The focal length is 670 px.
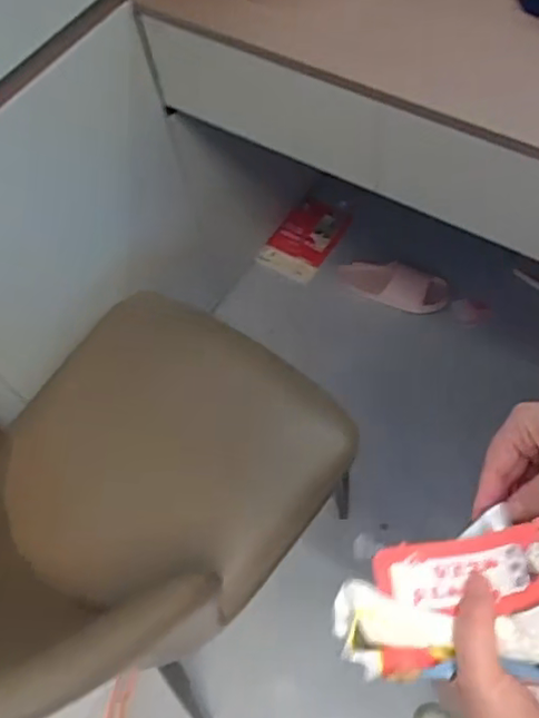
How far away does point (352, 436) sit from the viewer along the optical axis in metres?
0.983

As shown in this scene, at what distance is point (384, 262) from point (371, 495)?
1.779 feet

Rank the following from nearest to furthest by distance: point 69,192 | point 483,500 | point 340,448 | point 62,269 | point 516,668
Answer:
point 516,668, point 483,500, point 340,448, point 69,192, point 62,269

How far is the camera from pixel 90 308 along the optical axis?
153.9cm

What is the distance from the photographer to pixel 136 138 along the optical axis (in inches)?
45.45

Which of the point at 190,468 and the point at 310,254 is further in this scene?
the point at 310,254

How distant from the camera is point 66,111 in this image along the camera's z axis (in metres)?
1.092

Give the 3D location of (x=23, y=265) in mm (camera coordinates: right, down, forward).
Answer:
(-519, -200, 1409)

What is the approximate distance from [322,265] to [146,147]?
0.586 m

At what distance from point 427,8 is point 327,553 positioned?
109.3 centimetres

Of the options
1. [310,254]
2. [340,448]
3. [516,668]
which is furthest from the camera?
[310,254]

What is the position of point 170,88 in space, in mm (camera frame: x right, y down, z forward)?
(-153, -419, 1002)

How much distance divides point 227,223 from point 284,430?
594 mm

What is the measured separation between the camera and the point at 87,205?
130.8 centimetres

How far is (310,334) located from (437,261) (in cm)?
34.2

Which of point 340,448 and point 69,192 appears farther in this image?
point 69,192

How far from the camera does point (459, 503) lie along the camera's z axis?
1.545 m

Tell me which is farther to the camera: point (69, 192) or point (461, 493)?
point (461, 493)

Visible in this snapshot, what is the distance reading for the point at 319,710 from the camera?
53.80 inches

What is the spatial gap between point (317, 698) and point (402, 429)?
58.3 centimetres

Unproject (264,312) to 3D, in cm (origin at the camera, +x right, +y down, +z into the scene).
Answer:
(-1.2, -11.6, 160.5)

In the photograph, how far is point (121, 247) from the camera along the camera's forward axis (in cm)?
142.0

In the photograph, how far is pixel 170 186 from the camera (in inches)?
50.47
